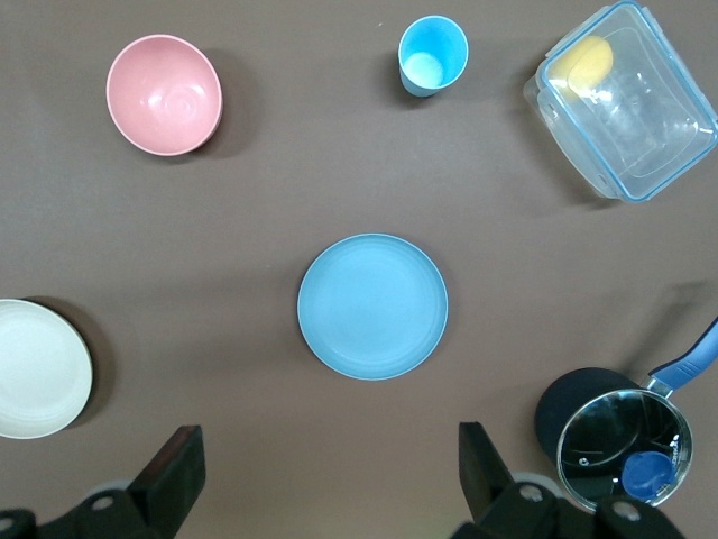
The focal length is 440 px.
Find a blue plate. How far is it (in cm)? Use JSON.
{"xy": [373, 308], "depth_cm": 59.4}
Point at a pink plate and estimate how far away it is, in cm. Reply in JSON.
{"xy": [163, 84], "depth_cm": 54.1}
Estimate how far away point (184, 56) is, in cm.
52.2
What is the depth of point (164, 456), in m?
0.126
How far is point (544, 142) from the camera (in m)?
0.569
